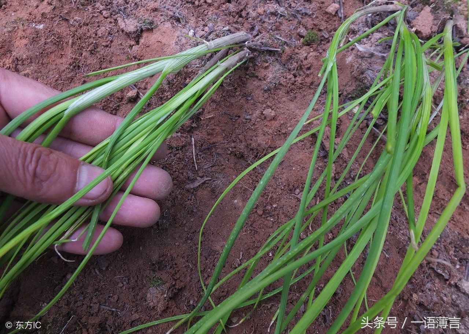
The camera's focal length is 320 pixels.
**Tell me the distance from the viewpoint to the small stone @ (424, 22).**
around 20.2 centimeters

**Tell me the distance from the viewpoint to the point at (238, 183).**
around 19.1 centimeters

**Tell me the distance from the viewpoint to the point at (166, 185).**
around 18.2 centimeters

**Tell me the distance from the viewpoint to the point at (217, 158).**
around 19.5 centimeters

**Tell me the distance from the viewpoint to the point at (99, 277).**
around 17.8 centimeters

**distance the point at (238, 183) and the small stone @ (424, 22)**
around 15.5 centimeters

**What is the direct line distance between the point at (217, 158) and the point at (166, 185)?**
around 3.5 centimeters

